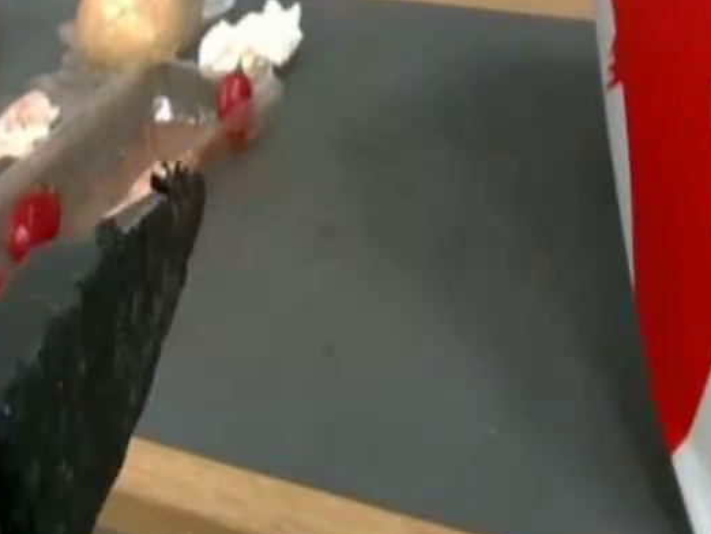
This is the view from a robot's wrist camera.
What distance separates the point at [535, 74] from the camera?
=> 477 mm
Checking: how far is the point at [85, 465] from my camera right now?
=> 91 mm
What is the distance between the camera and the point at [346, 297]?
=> 333 mm
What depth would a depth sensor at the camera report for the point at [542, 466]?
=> 263 mm
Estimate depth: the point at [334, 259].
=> 353 mm
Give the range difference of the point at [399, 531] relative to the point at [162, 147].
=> -174 mm
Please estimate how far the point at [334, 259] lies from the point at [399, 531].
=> 130 mm
